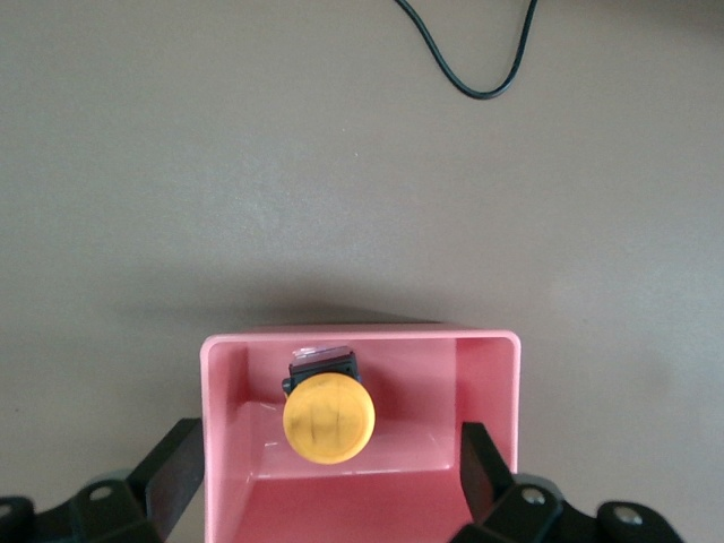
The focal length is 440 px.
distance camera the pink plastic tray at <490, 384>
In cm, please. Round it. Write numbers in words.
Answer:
twenty-three centimetres
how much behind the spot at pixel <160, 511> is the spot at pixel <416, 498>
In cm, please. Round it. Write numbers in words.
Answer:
thirteen centimetres
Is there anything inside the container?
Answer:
Yes, there is.
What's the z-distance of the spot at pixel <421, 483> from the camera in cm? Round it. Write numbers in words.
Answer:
twenty-six centimetres
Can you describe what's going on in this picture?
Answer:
A pink plastic bin sits on a plain greyish-beige surface, with black gripper fingers on either side of it. Inside the bin are a round yellow object and a small black item with a clear part. A dark cable loops in from the top of the view.
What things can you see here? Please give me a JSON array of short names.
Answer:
["pink plastic bin", "round yellow object", "small black item with a clear part", "dark cable", "black gripper fingers", "greyish-beige surface"]
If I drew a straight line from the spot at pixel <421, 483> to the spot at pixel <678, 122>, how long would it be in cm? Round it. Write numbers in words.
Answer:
twenty-eight centimetres
